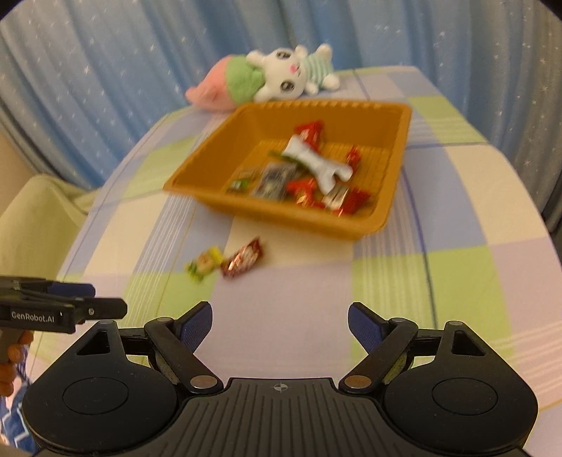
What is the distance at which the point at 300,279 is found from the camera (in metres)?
0.26

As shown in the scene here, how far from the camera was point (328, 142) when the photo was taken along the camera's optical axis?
1.200ft

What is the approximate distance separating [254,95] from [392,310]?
511 mm

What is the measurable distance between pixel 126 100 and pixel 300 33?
66.9cm

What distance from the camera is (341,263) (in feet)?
0.83

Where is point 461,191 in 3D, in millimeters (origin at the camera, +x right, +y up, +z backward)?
(216, 63, -255)

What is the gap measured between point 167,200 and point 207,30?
1.967ft

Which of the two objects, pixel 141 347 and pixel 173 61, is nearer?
pixel 141 347

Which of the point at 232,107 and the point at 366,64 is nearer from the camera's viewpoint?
the point at 232,107

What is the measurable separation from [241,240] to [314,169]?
12.3cm

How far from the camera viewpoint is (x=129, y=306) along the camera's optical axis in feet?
0.98

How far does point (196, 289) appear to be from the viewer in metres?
0.28

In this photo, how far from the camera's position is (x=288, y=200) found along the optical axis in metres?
0.32

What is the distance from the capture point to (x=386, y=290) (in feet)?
0.73

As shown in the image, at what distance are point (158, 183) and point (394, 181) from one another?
425mm

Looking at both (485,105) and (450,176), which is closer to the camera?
(450,176)

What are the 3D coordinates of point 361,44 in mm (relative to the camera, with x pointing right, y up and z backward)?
(227, 554, -552)

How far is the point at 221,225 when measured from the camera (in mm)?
335

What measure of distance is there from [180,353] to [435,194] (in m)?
0.30

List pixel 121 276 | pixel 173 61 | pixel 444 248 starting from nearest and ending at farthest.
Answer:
1. pixel 444 248
2. pixel 121 276
3. pixel 173 61

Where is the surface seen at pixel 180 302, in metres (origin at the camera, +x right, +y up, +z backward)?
(-0.113, -0.068, -0.280)

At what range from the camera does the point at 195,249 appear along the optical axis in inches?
12.72

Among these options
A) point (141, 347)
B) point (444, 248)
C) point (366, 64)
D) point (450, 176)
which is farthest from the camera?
point (366, 64)
